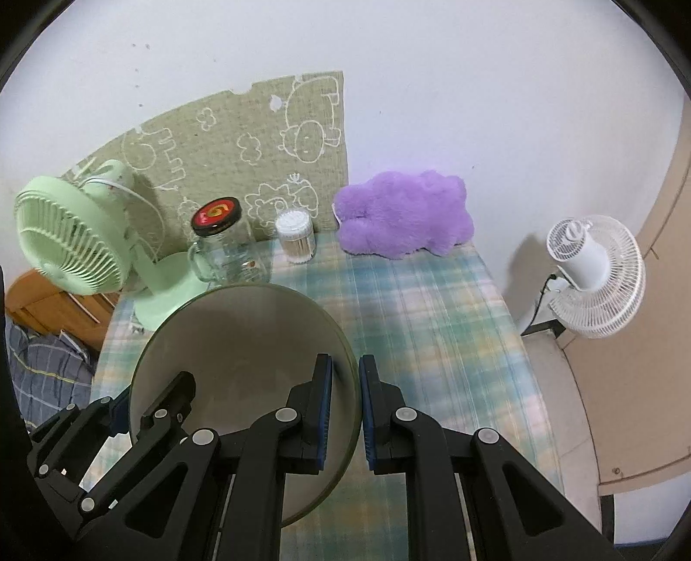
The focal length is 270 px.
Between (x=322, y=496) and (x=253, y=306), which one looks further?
(x=253, y=306)

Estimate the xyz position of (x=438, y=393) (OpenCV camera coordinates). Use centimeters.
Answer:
(11.2, 13.3, 28.5)

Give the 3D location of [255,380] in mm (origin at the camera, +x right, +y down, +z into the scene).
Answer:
(-56, 62, 151)

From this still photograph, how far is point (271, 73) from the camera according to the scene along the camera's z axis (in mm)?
270

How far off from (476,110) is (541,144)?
0.171m

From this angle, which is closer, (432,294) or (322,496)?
(322,496)

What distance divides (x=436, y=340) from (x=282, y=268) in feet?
0.864

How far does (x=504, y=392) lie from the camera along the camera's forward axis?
0.272 m

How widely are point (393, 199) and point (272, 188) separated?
196 millimetres

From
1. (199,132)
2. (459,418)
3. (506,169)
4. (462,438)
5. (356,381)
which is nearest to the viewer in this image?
(462,438)

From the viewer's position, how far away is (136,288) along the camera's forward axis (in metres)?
0.405

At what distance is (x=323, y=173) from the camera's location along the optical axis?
1.330ft

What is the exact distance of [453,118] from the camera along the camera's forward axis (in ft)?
1.118

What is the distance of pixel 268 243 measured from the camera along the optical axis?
0.470m

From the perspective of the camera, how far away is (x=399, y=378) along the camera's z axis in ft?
0.988

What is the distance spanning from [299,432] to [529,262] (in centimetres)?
77.0

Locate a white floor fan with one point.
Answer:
(597, 275)

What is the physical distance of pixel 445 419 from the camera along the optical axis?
0.861ft
